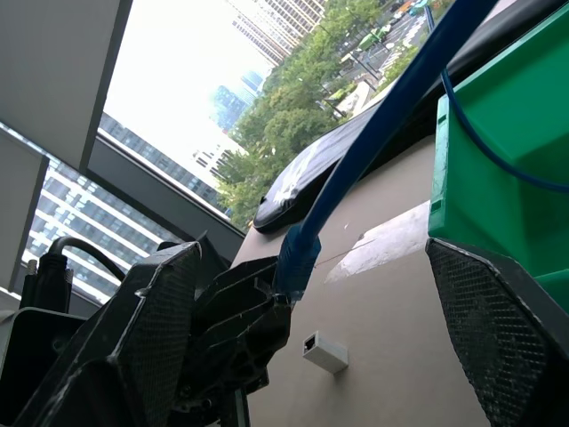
Q1. From where this photo was taken, how far away is the white coupler near (324, 352)?
A1. About 12.1 inches.

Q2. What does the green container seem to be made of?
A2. Plastic

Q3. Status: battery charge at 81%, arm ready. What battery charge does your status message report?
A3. 81%

Q4. What depth does the camera see the spot at pixel (381, 173) at?
A4. The camera is 19.0 inches from the spot at pixel (381, 173).

Q5. how far away is the spot at pixel (380, 213) from the camera in this shot
A5. It's 16.4 inches away.

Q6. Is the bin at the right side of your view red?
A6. No, the bin on the right is green.

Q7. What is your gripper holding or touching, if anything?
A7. A blue cable

